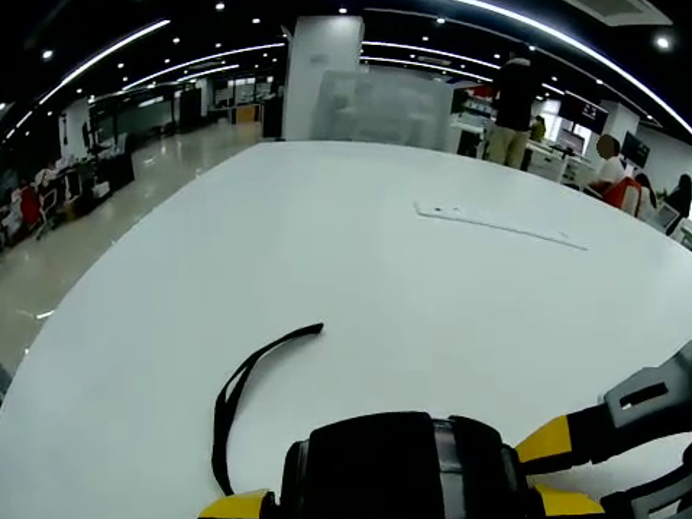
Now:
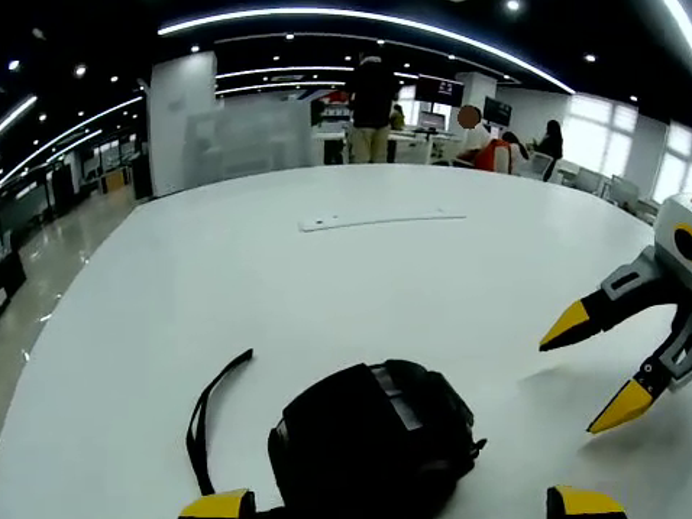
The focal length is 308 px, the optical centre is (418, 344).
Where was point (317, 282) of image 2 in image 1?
[416, 273]
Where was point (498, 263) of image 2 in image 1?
[607, 313]
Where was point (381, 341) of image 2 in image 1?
[458, 356]
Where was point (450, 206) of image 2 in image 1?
[574, 234]
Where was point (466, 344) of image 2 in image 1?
[550, 396]
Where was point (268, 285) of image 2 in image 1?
[363, 260]
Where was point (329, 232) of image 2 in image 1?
[444, 222]
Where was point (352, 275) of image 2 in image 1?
[455, 277]
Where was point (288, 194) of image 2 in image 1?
[413, 173]
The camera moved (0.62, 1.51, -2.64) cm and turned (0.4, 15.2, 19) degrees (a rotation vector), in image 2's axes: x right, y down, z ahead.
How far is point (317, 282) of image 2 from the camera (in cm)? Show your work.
In image 1: (416, 273)
Lens distortion: small
Corrected for the turn = (416, 273) rotated by (-0.4, -15.2, -19) degrees = (309, 291)
Shift in y = 291 - 282 = 9 px, too small to triangulate
Depth ≈ 30.0 cm
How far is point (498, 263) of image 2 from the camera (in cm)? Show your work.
In image 1: (607, 313)
Lens distortion: too large to triangulate
Depth ≈ 38.1 cm
